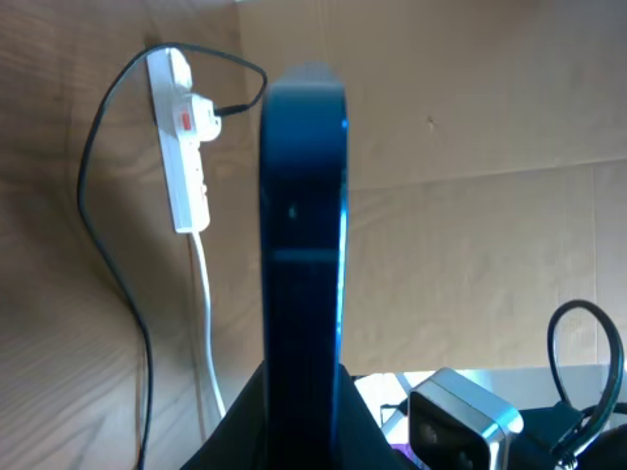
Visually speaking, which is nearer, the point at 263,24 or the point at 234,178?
the point at 234,178

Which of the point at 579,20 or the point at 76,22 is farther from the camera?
the point at 579,20

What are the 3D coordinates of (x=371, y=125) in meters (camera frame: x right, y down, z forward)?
(0.119, -0.223, 0.870)

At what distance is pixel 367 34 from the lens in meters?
0.840

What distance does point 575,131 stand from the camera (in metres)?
0.817

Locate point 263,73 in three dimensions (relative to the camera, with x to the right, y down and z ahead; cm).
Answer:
(-10.2, -32.8, 86.1)

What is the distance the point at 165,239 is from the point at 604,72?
2.748ft

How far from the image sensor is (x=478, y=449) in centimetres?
16.7

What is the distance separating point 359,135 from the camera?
876mm

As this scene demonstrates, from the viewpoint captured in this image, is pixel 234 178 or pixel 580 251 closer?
pixel 234 178

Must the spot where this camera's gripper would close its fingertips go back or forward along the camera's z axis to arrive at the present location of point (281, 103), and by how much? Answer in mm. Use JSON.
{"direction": "back", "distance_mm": 41}

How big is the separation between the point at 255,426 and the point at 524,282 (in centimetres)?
92.6

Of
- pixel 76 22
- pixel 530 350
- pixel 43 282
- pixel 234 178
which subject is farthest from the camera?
pixel 530 350

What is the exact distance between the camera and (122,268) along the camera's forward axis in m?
0.377

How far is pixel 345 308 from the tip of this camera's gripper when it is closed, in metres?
0.859

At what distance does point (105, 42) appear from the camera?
0.382m

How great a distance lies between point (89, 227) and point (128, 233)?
0.190ft

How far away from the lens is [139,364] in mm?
389

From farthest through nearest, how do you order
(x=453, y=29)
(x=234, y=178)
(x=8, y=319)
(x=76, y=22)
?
(x=453, y=29)
(x=234, y=178)
(x=76, y=22)
(x=8, y=319)

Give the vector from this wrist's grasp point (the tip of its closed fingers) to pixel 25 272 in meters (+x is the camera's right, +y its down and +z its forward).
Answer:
(-0.182, -0.010, 0.172)

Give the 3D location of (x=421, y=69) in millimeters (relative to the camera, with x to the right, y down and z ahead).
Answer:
(213, -326, 838)

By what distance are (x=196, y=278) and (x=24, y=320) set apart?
0.897 feet

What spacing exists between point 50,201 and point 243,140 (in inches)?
21.90

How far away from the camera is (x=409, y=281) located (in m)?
0.909

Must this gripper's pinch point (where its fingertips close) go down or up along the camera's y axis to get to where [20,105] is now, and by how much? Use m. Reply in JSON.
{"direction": "up", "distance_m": 0.120}

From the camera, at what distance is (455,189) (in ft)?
2.844

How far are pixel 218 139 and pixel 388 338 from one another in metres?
0.560
